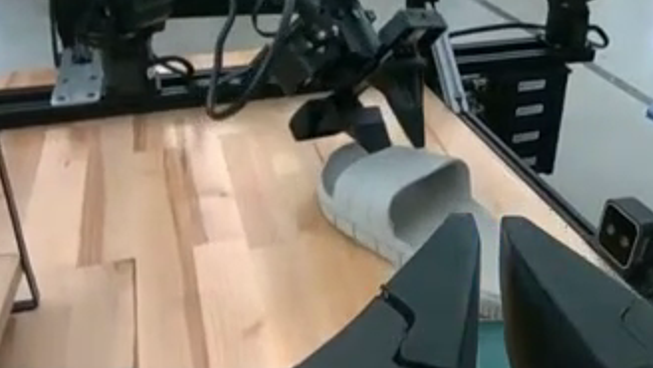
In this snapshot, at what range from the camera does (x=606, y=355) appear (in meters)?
0.059

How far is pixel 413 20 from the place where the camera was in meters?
0.516

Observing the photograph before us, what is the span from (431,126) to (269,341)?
0.325 metres

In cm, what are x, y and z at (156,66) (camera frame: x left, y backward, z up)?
(18.2, -73.3, 13.0)

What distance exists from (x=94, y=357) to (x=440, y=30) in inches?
13.60

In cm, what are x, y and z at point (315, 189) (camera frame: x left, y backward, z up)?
(0.7, -56.7, -0.4)

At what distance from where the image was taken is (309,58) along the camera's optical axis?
20.53 inches

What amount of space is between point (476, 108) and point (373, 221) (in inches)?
14.83

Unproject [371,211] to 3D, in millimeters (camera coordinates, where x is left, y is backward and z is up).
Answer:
(-35, -494, -21)

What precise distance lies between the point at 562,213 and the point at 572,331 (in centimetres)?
50.4

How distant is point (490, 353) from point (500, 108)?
50.6 centimetres

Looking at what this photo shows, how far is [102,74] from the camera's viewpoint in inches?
28.06

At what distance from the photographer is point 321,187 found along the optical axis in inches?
21.10

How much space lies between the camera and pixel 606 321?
0.215 ft

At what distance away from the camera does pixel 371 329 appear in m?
0.067

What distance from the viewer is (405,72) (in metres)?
0.524

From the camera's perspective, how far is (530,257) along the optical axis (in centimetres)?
8.4

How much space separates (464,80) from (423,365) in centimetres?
77.6
